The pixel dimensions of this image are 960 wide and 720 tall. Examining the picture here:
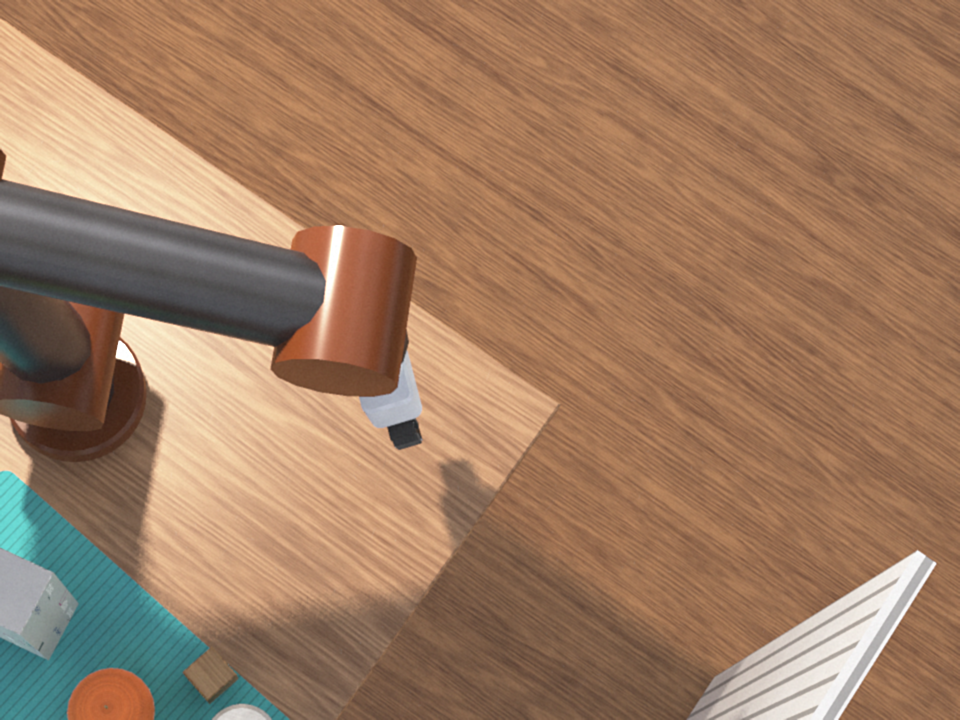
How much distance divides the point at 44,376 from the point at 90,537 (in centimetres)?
23.6

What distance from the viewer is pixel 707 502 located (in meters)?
2.716

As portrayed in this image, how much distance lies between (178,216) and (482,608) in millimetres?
863

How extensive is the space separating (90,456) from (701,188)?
121.4 centimetres

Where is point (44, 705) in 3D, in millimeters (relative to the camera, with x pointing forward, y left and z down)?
(1867, 416, 330)

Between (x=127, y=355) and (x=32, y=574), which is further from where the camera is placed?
(x=127, y=355)

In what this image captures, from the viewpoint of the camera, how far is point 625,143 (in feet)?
9.366

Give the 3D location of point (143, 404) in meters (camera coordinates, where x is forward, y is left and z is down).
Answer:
(1.937, 0.334, 0.044)

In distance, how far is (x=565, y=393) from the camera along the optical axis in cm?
274.4

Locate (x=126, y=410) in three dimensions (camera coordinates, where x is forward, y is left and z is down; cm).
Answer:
(191.6, 34.7, 5.0)

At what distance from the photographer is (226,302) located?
1528 mm

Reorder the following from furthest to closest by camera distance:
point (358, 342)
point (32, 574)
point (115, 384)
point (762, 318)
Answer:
point (762, 318) → point (115, 384) → point (32, 574) → point (358, 342)

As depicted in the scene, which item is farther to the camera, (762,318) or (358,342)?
(762,318)

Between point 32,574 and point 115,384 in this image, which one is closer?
point 32,574

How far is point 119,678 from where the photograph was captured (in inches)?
71.52

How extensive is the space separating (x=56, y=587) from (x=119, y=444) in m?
0.209

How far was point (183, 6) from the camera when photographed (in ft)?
9.394

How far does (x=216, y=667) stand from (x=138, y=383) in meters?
0.291

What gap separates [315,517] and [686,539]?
0.890 meters

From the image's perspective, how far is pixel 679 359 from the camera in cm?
277.0

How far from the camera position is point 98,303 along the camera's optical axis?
1510 mm

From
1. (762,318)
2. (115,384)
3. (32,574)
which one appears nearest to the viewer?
(32,574)

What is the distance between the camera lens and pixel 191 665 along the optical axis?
1852 millimetres
